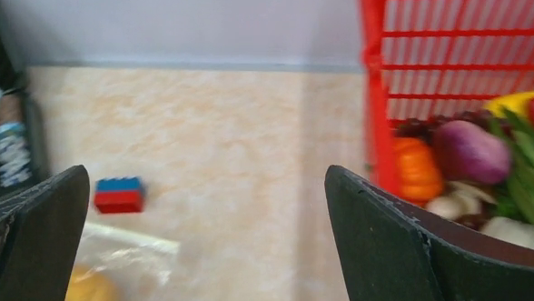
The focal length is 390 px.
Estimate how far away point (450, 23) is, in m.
0.448
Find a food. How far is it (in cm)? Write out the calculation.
Location: (472, 154)
Endpoints: (468, 179), (474, 124)
Apparent span = sqrt((474 - 468)^2 + (179 - 124)^2) = 55 px
Real span: about 5.8 cm
Distance from the camera = focal length * real span / apparent span = 390 * 5.8 / 55 = 41.1 cm
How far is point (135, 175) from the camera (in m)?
0.590
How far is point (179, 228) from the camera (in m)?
0.527
